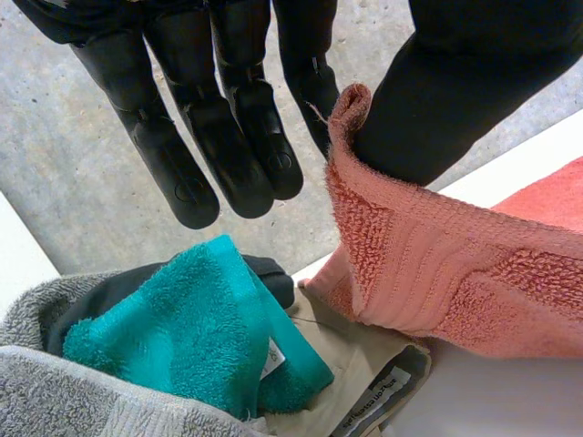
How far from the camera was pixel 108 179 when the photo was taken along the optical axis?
1.974ft

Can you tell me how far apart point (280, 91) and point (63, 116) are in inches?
14.12

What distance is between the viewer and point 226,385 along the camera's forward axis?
0.652 ft

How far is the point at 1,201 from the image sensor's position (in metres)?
0.570

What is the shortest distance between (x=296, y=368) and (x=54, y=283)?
0.177 metres

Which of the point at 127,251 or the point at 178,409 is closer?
the point at 178,409

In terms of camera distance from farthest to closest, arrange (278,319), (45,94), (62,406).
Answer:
(45,94) → (278,319) → (62,406)

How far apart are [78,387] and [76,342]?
0.095 ft

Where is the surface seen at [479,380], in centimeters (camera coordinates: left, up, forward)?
(-12.5, -10.6, 23.7)

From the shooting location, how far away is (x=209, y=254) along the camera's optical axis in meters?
0.235

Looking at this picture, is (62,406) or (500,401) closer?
(62,406)

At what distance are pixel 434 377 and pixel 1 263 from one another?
1.984 ft

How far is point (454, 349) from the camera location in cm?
27.2

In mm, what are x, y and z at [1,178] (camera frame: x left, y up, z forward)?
(480, 71, 584)

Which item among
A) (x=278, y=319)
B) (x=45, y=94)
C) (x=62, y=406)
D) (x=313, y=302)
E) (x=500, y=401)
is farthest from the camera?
(x=45, y=94)

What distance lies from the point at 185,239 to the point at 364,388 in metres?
0.462

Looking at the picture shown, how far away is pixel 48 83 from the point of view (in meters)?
0.571

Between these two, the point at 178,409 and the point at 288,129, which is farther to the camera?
the point at 288,129

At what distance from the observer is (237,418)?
205 millimetres

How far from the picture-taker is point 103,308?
23.6 cm

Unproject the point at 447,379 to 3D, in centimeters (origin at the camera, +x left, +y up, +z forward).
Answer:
(-10.9, -11.1, 25.0)

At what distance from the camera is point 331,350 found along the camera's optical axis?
0.305 meters

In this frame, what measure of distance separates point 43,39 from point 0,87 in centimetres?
10.3
